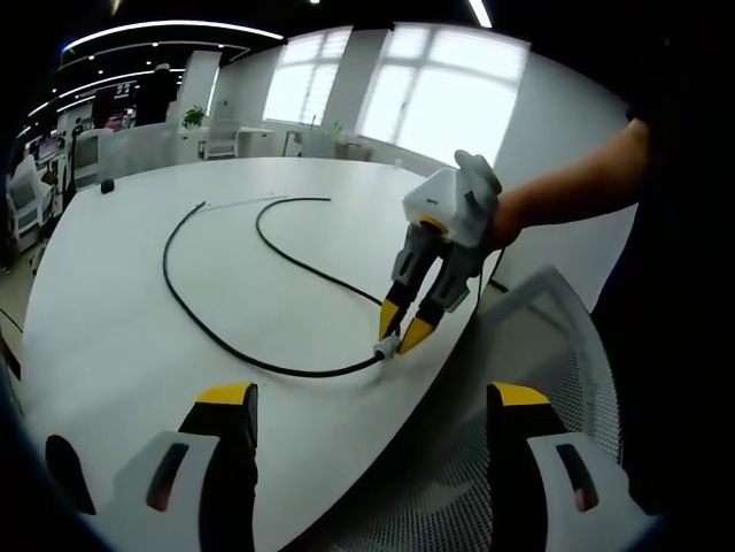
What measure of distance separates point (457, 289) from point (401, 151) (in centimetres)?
269.8

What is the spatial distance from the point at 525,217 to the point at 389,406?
0.260 m

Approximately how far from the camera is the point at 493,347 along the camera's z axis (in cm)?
32.5

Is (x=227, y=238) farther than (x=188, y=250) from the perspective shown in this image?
Yes

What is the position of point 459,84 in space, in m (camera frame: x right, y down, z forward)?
(0.936, -2.062, 1.828)

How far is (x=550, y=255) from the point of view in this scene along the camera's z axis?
1893 millimetres

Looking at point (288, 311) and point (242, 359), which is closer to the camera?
point (242, 359)

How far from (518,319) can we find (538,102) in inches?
96.39

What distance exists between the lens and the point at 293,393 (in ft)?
0.696

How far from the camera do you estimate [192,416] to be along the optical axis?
0.203 ft

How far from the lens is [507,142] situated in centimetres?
177.8

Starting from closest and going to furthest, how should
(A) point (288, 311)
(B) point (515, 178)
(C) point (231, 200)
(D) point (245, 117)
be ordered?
(A) point (288, 311) → (C) point (231, 200) → (B) point (515, 178) → (D) point (245, 117)

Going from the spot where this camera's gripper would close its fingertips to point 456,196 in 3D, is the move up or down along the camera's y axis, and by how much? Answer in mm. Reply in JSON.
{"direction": "up", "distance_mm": 125}

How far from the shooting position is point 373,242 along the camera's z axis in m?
0.554

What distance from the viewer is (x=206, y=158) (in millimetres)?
2346

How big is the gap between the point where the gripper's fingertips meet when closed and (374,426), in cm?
12.5

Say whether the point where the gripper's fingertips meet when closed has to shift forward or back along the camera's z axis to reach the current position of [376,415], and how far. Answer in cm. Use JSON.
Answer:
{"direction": "forward", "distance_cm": 10.3}

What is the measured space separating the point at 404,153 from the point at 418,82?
3.081ft

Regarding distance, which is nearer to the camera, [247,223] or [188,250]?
[188,250]

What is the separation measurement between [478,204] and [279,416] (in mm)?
256

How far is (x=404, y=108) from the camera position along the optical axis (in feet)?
7.530

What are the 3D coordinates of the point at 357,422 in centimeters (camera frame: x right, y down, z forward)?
(-1.3, 13.9, 20.6)

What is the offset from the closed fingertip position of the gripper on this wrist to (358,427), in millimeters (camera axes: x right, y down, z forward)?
(-16, 83, 87)

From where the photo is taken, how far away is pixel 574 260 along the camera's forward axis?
173.2cm

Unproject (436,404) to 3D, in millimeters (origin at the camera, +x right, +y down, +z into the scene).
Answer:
(80, 152, 261)

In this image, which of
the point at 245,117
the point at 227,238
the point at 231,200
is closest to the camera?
the point at 227,238

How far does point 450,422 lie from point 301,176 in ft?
3.181
